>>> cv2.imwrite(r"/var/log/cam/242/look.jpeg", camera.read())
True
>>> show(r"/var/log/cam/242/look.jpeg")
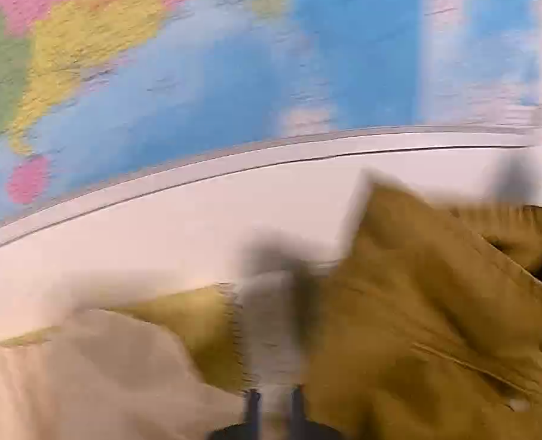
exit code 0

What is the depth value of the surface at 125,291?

30.0 cm

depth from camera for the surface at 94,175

22.6 cm

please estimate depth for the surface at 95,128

20.2 cm

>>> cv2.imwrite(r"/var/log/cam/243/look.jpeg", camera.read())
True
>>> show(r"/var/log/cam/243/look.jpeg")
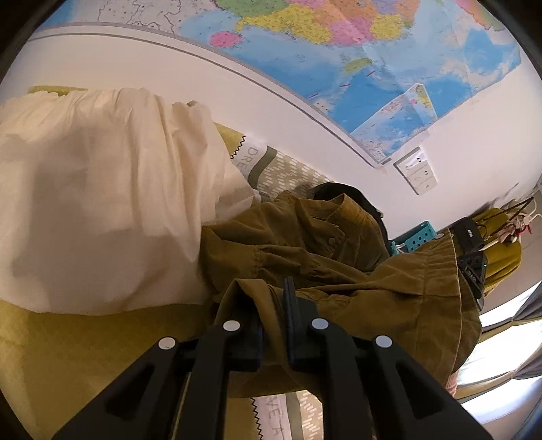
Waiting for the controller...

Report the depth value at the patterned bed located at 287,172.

39.7 cm

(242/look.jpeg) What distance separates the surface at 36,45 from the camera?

15.2 cm

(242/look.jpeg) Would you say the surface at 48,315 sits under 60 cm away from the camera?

Yes

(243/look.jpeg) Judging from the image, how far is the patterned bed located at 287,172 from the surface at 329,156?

9.2 cm

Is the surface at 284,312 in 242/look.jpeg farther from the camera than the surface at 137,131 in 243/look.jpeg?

Yes

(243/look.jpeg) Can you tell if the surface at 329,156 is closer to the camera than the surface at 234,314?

No

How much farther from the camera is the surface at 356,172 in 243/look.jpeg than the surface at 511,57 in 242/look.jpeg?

19.9 cm

